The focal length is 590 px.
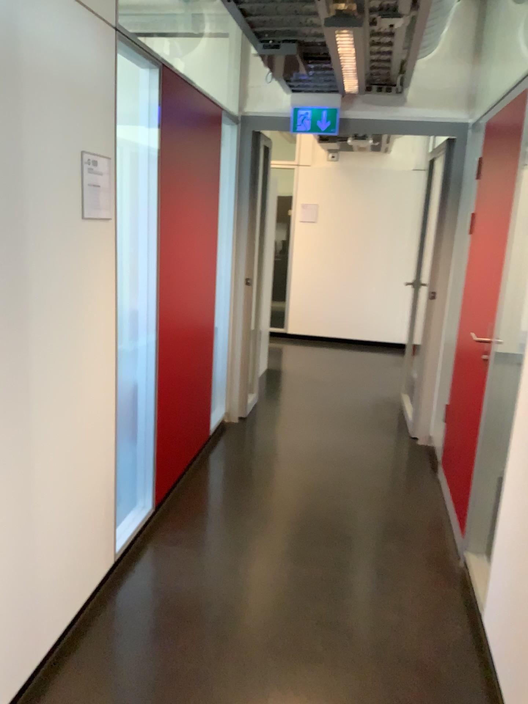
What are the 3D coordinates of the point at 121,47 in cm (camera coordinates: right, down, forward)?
(-56, -118, 233)

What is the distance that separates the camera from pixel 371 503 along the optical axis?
3.27 meters

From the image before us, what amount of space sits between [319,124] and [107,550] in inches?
114

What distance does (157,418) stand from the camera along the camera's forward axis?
9.49 feet

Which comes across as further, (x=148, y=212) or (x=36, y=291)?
(x=148, y=212)

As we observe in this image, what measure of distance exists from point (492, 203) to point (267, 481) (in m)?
1.94

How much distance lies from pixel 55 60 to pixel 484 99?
2.87m

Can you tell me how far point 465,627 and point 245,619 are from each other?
0.85 meters

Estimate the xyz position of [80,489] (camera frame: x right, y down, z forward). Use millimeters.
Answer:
(-656, 520, 2109)

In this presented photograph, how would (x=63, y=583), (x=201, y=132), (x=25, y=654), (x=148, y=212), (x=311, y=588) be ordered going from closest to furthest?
(x=25, y=654)
(x=63, y=583)
(x=311, y=588)
(x=148, y=212)
(x=201, y=132)

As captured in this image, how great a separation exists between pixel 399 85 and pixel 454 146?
2.68ft

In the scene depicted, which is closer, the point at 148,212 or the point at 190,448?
the point at 148,212

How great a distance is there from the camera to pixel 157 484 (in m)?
3.01

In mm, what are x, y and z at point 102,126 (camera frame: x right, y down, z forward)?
(-555, -750, 2027)

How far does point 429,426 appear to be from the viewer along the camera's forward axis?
3.92 m

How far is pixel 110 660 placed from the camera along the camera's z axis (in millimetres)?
2027

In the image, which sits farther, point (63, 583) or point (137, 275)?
point (137, 275)

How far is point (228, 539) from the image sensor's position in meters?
2.83

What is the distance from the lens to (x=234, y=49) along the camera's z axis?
390cm

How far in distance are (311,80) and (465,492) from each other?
7.78 feet

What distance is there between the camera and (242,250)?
422 centimetres

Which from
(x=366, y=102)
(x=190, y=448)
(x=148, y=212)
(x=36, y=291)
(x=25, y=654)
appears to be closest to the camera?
(x=36, y=291)

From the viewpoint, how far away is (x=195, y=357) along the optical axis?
347cm
